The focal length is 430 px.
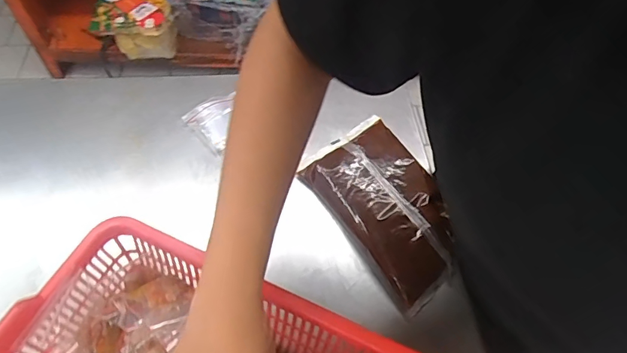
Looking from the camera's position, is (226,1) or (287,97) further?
(226,1)

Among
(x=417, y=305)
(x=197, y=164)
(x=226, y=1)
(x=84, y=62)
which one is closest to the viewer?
(x=417, y=305)

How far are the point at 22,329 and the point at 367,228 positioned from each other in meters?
0.35

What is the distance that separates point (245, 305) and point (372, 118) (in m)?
0.37

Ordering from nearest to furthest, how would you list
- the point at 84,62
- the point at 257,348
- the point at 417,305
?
the point at 257,348, the point at 417,305, the point at 84,62

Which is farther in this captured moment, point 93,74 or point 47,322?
point 93,74

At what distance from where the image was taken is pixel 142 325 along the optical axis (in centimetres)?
40.0

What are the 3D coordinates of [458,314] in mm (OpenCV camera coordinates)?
(163, 155, 488)

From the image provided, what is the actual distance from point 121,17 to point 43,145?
0.99 meters

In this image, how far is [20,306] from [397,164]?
41.9cm

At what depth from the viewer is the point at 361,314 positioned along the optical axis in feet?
1.61

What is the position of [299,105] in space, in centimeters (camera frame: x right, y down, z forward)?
(-1.1, -5.7, 34.8)

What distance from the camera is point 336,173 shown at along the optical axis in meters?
0.55

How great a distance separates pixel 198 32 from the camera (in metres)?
1.68

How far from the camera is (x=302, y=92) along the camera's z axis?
34.7 cm

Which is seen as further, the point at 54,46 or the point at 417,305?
the point at 54,46

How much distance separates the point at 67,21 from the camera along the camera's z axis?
169.0 centimetres

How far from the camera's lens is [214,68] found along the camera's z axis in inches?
70.58

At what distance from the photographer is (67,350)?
36.8cm

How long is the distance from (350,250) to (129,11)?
4.926ft

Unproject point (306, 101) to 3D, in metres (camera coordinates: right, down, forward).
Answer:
(-0.005, -0.061, 0.355)

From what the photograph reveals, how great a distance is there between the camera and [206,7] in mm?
1625

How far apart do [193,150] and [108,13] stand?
1.26 m
